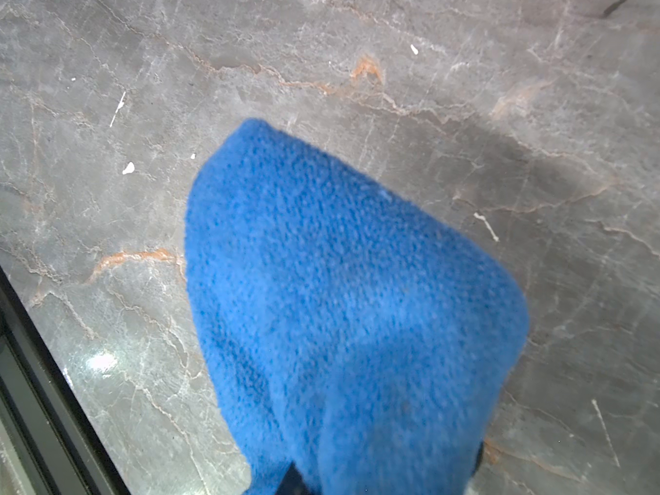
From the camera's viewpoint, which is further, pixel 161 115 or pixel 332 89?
pixel 161 115

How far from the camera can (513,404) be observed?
0.129 metres

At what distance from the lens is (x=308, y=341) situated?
0.072 metres

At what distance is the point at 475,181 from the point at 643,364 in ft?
0.312

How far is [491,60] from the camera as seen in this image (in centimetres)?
15.0

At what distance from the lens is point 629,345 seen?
0.115m

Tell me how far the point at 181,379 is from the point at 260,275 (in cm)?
16.3

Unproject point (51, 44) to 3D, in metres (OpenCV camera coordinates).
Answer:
(-0.223, -0.152, 0.299)

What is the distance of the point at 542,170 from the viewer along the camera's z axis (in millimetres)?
135

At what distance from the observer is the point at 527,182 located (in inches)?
5.40

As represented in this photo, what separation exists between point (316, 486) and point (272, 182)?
6.3 cm

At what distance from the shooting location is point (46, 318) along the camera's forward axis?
0.265 metres

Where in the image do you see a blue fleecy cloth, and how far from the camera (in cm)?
(342, 301), 7.0 cm

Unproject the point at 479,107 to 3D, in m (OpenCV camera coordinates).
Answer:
(0.071, -0.061, 0.150)

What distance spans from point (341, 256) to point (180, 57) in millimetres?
227

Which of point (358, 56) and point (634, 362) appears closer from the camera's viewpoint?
point (634, 362)

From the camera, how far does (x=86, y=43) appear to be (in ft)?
0.918

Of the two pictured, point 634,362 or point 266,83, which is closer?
point 634,362
